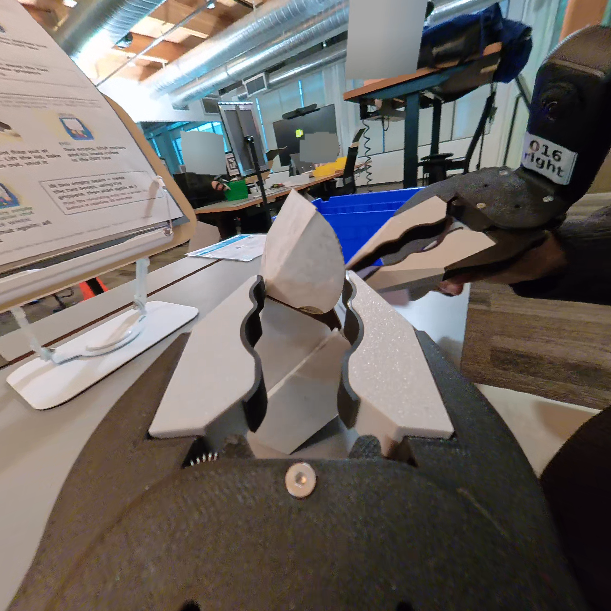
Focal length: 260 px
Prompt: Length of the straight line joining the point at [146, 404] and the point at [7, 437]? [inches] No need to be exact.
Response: roughly 13 in

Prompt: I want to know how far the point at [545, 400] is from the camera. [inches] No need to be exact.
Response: The camera is 11 in from the point at [545, 400].

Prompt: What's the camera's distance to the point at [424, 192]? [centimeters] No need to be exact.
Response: About 22 cm from the camera.

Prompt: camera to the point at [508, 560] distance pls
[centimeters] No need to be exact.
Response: 4 cm, roughly.

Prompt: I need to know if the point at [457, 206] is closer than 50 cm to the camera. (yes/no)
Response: Yes.

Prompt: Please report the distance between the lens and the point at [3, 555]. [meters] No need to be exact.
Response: Close to 0.17 m.

